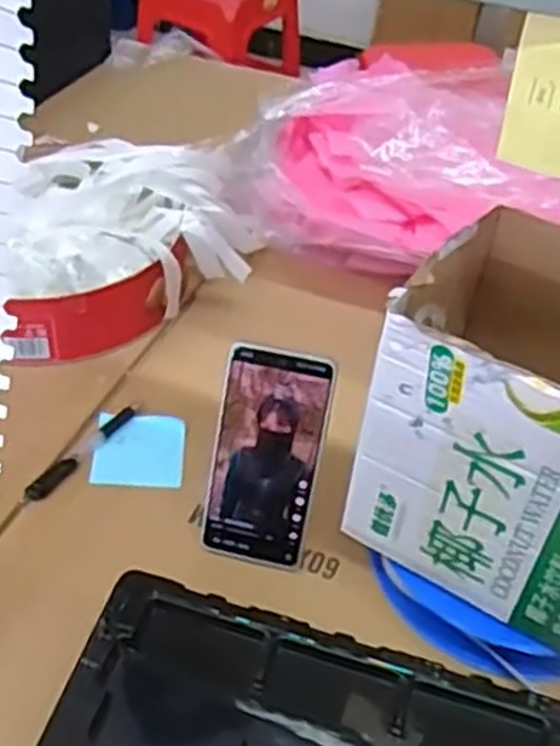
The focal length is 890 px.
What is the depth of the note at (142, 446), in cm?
76.3
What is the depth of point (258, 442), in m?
0.66
